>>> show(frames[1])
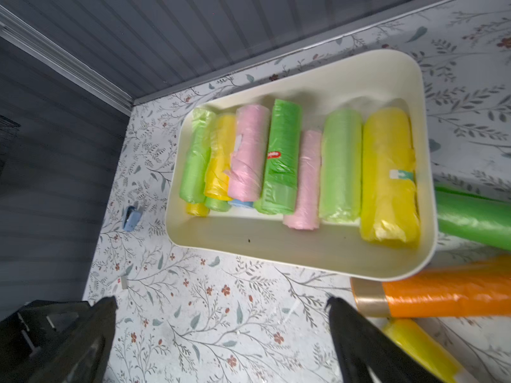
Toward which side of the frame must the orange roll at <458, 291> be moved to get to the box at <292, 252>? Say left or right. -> left
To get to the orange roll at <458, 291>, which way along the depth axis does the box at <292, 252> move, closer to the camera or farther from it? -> closer
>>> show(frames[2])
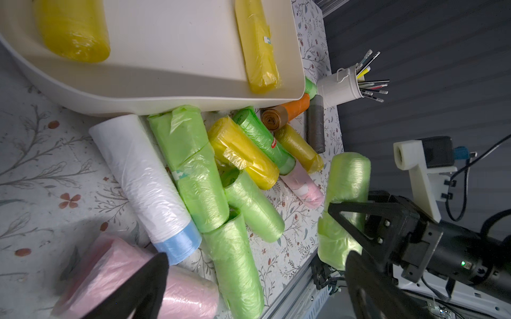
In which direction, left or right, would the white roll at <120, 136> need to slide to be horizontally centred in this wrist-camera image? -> right
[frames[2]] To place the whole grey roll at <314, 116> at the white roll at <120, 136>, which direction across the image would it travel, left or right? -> left
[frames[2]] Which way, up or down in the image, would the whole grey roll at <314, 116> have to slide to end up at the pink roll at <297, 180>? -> down
